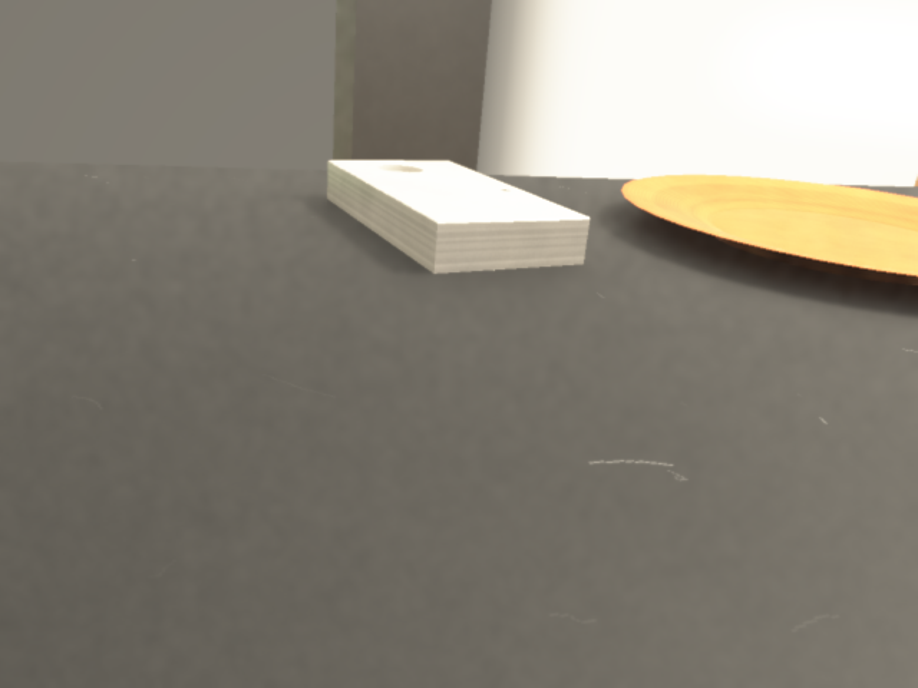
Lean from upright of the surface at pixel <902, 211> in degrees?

77 degrees

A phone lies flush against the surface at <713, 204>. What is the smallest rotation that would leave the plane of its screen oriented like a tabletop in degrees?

17 degrees

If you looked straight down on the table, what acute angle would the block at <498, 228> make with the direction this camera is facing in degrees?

28 degrees

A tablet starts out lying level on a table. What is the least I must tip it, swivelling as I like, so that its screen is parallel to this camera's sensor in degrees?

68 degrees

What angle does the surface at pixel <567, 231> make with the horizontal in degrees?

90 degrees

